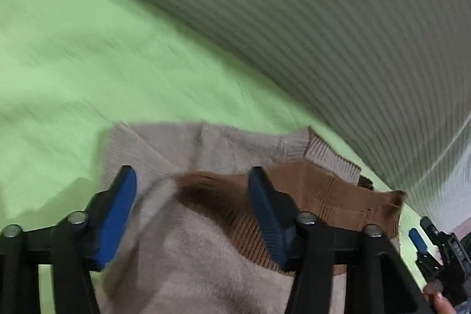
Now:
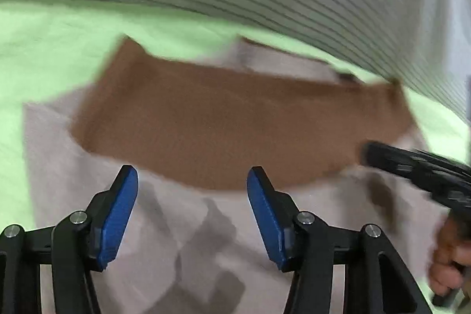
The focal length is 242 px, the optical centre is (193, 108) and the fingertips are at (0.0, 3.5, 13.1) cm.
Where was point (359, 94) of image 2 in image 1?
[371, 195]
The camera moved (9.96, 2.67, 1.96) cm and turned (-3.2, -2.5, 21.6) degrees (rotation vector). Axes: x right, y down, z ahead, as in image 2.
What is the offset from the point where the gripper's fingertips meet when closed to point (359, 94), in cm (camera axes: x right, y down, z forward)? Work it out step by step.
Same point in image 1: (371, 195)
Lens distortion: too large to triangulate
Depth: about 23.9 cm
Right of the camera: about 19.9 cm
Down from the camera: about -1.7 cm
Offset = (right, down, depth) - fingertips = (19.9, -1.7, 23.9) - (0.0, 3.5, 13.1) = (19.9, -5.2, 10.8) cm
Would the fingertips close on that exact spot? no
